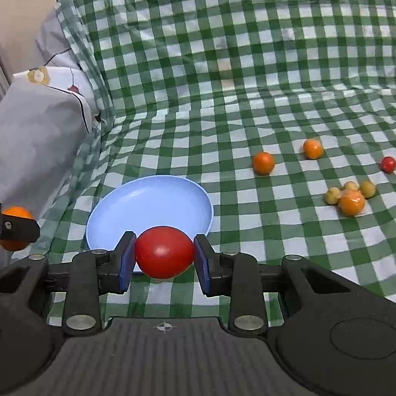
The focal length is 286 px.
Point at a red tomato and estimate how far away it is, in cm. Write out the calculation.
Pixel: (164, 251)
Edges: (164, 226), (164, 279)
Apparent size = 279 − 226 = 53 px
True size ≈ 2.5 cm
Depth = focal length × true size / apparent size = 286 × 2.5 / 53 = 13.5 cm
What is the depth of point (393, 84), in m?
0.57
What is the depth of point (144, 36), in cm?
67.9
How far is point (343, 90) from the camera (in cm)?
60.2
